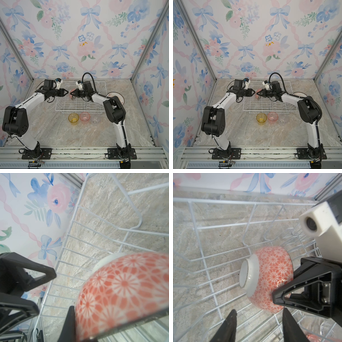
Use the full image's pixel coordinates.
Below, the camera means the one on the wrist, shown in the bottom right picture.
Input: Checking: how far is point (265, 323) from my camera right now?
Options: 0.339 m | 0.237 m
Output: 0.237 m
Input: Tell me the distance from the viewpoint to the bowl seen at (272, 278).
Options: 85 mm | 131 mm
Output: 131 mm
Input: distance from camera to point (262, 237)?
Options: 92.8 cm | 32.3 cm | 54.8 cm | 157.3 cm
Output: 32.3 cm
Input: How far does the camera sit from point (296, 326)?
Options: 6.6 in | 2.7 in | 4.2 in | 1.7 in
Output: 2.7 in
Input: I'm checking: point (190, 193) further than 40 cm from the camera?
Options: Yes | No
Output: No
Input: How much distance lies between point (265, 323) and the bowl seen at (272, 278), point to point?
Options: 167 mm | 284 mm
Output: 167 mm
